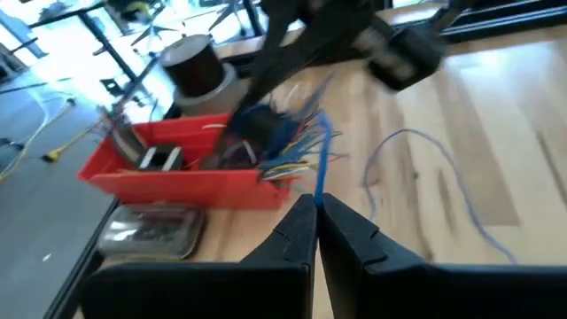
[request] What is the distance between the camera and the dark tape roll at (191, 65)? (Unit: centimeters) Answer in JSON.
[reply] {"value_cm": 50.4}
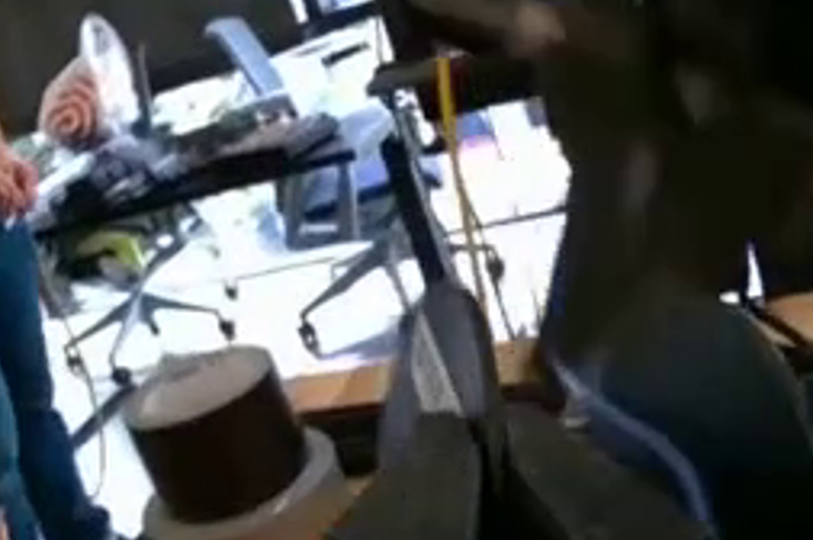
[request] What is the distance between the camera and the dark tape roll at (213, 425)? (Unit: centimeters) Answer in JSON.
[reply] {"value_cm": 64.1}
